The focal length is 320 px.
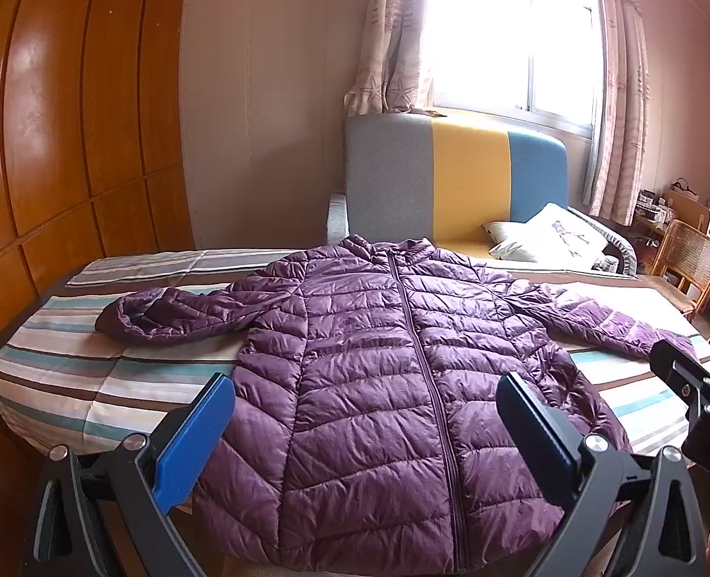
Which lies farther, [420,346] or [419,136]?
[419,136]

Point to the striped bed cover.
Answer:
(80,382)

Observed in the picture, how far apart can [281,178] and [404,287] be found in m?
1.332

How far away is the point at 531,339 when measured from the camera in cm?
41.3

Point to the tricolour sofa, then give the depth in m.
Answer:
(467, 175), 1.267 m

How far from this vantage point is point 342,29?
46.31 inches

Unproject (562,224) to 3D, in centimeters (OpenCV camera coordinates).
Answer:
(79.9, -24.7, 99.9)

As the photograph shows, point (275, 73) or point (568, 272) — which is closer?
point (568, 272)

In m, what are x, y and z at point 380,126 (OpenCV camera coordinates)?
(0.105, -0.700, 1.226)

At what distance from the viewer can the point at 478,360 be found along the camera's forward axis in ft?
1.193

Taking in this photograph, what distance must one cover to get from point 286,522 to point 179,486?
0.663 feet

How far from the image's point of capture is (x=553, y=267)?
2.197 ft

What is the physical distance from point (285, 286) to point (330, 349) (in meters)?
0.184

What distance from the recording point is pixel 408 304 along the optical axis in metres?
0.498

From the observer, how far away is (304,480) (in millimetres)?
238

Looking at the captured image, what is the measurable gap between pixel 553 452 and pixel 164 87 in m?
1.916

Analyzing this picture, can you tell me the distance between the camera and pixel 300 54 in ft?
4.141

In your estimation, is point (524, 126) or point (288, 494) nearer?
point (288, 494)

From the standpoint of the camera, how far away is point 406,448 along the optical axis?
0.257 metres
